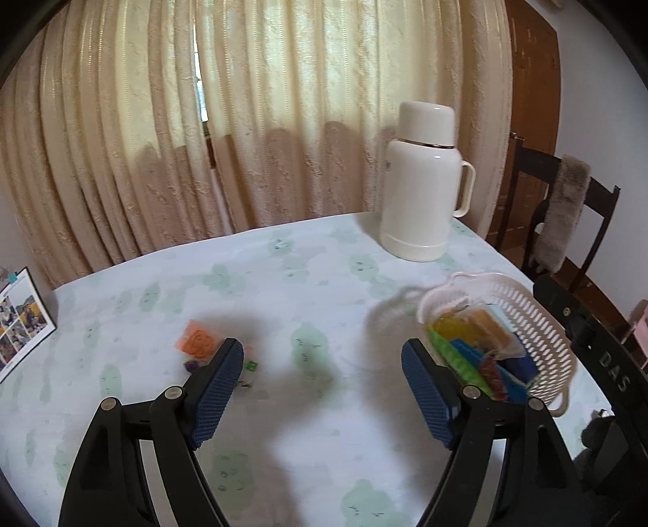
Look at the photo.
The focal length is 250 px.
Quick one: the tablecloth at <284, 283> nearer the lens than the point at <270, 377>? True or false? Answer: false
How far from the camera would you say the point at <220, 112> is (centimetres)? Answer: around 61.2 centimetres
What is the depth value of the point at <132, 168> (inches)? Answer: around 23.9 inches
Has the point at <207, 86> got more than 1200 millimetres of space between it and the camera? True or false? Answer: false
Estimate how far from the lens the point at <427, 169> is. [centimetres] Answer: around 29.8 centimetres
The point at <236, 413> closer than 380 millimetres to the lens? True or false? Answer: true
